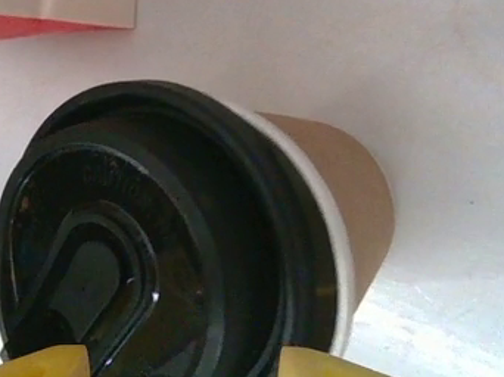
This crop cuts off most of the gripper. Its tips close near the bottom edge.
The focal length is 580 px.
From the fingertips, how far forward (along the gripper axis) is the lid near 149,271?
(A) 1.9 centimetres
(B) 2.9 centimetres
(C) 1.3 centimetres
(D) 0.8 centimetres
B
